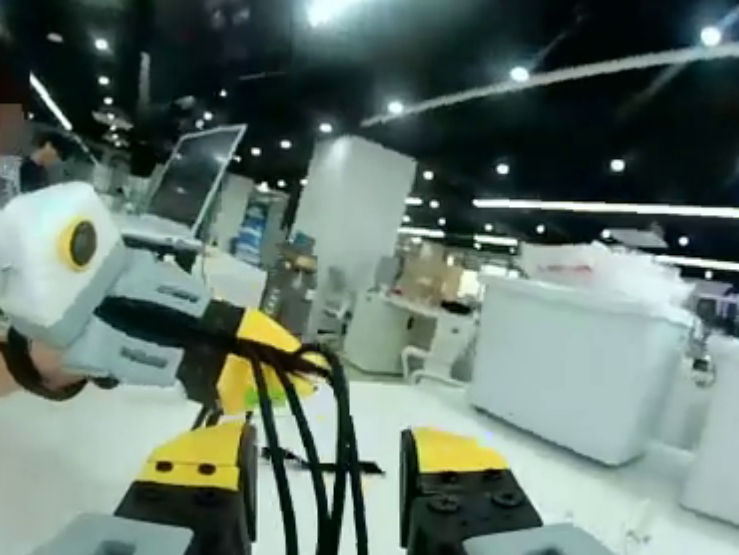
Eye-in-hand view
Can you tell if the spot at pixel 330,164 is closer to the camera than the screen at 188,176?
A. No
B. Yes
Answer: A
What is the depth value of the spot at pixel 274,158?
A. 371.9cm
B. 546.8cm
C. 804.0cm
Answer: B
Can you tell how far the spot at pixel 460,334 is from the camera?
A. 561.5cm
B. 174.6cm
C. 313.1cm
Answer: C
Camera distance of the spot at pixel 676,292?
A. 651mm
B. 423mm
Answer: A
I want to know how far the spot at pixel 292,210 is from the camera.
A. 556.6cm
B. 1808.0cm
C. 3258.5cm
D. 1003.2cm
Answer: A
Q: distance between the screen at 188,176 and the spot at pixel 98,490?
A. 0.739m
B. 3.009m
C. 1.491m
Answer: A
